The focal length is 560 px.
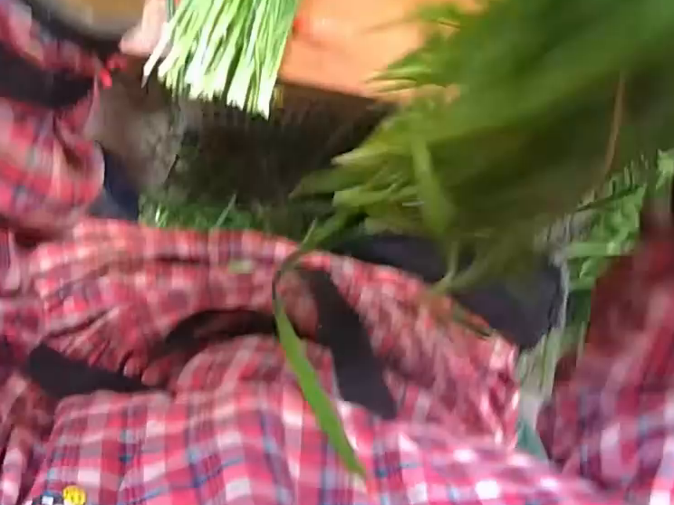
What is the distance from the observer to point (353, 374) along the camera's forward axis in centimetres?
34.3

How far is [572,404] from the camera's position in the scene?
0.976 ft

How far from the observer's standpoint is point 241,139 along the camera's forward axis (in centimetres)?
85.8

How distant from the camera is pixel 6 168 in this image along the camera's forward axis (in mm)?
192

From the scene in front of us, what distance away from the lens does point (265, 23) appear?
2.042ft

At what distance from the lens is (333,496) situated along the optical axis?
21.4 centimetres

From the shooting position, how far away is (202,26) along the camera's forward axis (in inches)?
23.12

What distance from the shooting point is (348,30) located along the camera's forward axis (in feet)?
2.114
